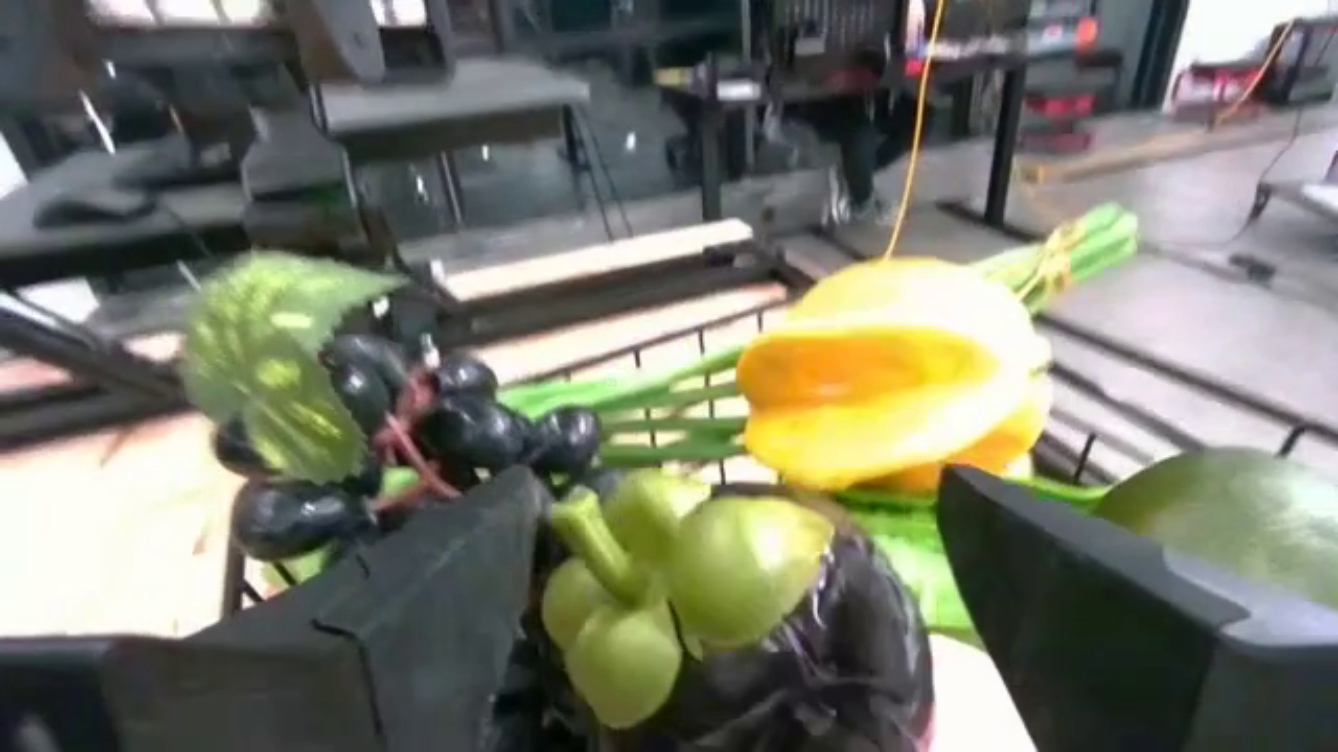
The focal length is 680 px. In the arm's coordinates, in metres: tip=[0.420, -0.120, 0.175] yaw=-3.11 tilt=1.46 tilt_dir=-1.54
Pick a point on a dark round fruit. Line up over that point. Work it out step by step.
Dark round fruit: at (295, 514)
Going straight down, the gripper lands at: (749, 537)
Error right in the image ≈ -0.088 m
Error up in the image ≈ 0.018 m
Image right, in the arm's axes = (cos(yaw), sin(yaw)) = (cos(-3.11), sin(-3.11)) = (-1.000, -0.032)
Image up, in the arm's axes = (-sin(yaw), cos(yaw)) = (0.032, -1.000)
Move = error right × image right + error up × image up = -0.088 × (-1.000, -0.032) + 0.018 × (0.032, -1.000) = (0.089, -0.015) m
Goal = tip + move = (0.420, -0.120) + (0.089, -0.015) = (0.509, -0.135) m
Distance to move = √(0.089² + (-0.015)²) = 0.090 m
Lined up before moving (within 0.02 m)? 0.090 ≥ 0.02, so no
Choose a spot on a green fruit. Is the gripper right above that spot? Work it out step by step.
Green fruit: at (745, 562)
Going straight down, the gripper lands at: (749, 537)
Error right in the image ≈ -0.001 m
Error up in the image ≈ -0.003 m
Image right, in the arm's axes = (cos(yaw), sin(yaw)) = (cos(-3.11), sin(-3.11)) = (-1.000, -0.032)
Image up, in the arm's axes = (-sin(yaw), cos(yaw)) = (0.032, -1.000)
Move = error right × image right + error up × image up = -0.001 × (-1.000, -0.032) + (-0.003) × (0.032, -1.000) = (0.001, 0.003) m
Goal = tip + move = (0.420, -0.120) + (0.001, 0.003) = (0.421, -0.117) m
Distance to move = √(0.001² + 0.003²) = 0.003 m
Lined up (within 0.02 m)? 0.003 < 0.02, so yes
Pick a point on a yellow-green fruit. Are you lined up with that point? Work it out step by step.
Yellow-green fruit: at (624, 656)
Going straight down, the gripper lands at: (749, 537)
Error right in the image ≈ -0.022 m
Error up in the image ≈ -0.011 m
Image right, in the arm's axes = (cos(yaw), sin(yaw)) = (cos(-3.11), sin(-3.11)) = (-1.000, -0.032)
Image up, in the arm's axes = (-sin(yaw), cos(yaw)) = (0.032, -1.000)
Move = error right × image right + error up × image up = -0.022 × (-1.000, -0.032) + (-0.011) × (0.032, -1.000) = (0.022, 0.012) m
Goal = tip + move = (0.420, -0.120) + (0.022, 0.012) = (0.442, -0.108) m
Distance to move = √(0.022² + 0.012²) = 0.025 m
Lined up (within 0.02 m)? 0.025 ≥ 0.02, so no
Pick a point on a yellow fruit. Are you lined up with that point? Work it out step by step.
Yellow fruit: at (885, 377)
Going straight down, the gripper lands at: (749, 537)
Error right in the image ≈ 0.042 m
Error up in the image ≈ 0.072 m
Image right, in the arm's axes = (cos(yaw), sin(yaw)) = (cos(-3.11), sin(-3.11)) = (-1.000, -0.032)
Image up, in the arm's axes = (-sin(yaw), cos(yaw)) = (0.032, -1.000)
Move = error right × image right + error up × image up = 0.042 × (-1.000, -0.032) + 0.072 × (0.032, -1.000) = (-0.040, -0.073) m
Goal = tip + move = (0.420, -0.120) + (-0.040, -0.073) = (0.380, -0.193) m
Distance to move = √((-0.040)² + (-0.073)²) = 0.083 m
Lined up (within 0.02 m)? 0.083 ≥ 0.02, so no
